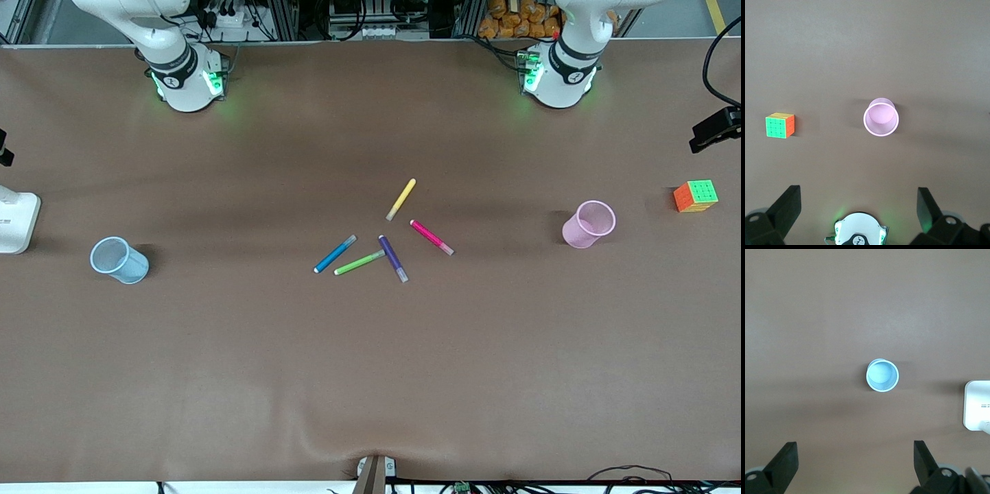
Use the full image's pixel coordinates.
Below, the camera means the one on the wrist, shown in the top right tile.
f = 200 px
the pink cup located at (880, 117) forward distance from tips along the tool axis: 43.3 cm.
the pink cup located at (880, 117) L/R of the fingertips: Right.
Gripper-view vertical move to the pink cup located at (880, 117): Up.
